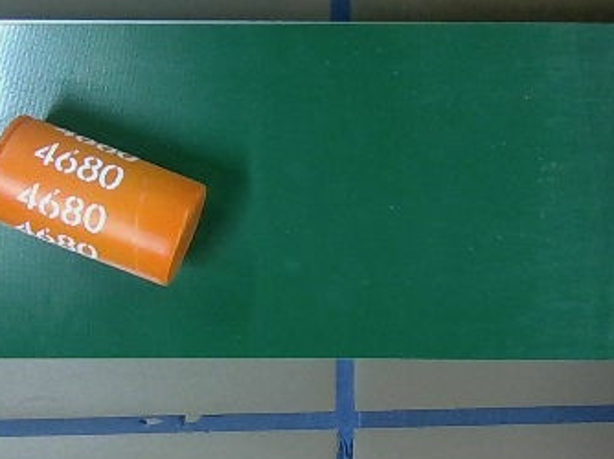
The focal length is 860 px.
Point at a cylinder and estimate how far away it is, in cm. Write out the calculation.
Pixel: (68, 191)
Endpoints: (71, 250), (110, 147)
Apparent span = √((110 − 71)² + (250 − 147)²) = 110 px
True span ≈ 4.6 cm
Distance = focal length × true span / apparent span = 860 × 4.6 / 110 = 36.0 cm
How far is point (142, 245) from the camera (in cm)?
34.7
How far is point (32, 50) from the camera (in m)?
0.363
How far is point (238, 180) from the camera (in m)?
0.373
